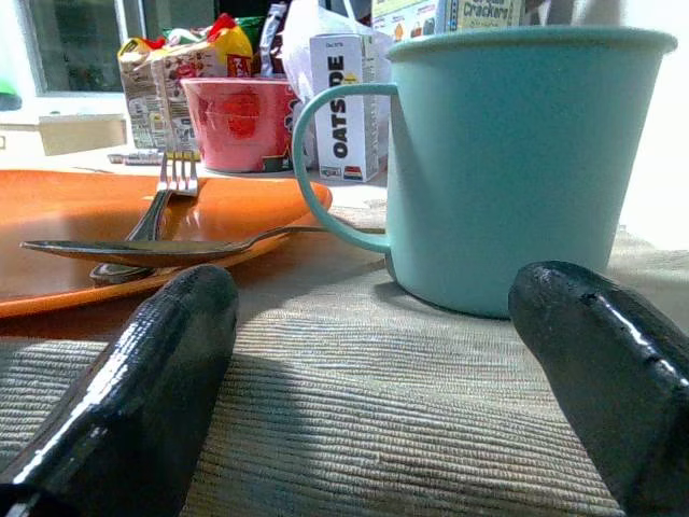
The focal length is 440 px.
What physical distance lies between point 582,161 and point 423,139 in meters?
0.05

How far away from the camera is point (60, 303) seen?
11.2cm

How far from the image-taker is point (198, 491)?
74 millimetres

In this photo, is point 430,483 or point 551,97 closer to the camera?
point 430,483

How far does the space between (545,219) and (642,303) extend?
65 mm

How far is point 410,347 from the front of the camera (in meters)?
0.12

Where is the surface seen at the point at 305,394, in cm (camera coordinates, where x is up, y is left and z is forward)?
(-3.0, 0.8, 9.0)

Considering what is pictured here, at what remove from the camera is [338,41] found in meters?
0.36

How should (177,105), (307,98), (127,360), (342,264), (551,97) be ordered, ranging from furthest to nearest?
(177,105)
(307,98)
(342,264)
(551,97)
(127,360)

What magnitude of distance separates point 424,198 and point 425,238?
1.4cm

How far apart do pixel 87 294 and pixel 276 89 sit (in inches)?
12.88

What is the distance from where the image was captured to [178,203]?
10.19 inches

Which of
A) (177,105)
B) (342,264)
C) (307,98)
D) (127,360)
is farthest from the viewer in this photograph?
(177,105)

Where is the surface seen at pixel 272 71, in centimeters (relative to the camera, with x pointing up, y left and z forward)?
(21.6, 8.4, 52.0)

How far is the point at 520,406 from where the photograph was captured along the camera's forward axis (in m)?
0.09

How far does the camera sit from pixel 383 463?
7.5 cm

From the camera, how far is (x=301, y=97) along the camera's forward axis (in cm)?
40.9

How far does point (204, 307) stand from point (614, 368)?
70mm

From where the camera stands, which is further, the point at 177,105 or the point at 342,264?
the point at 177,105

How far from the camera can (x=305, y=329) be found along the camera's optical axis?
0.13 meters

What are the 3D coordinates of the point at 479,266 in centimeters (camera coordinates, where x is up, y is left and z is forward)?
(-0.5, -4.4, 14.0)

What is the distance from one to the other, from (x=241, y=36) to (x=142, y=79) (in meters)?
0.13

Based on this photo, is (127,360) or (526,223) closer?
(127,360)
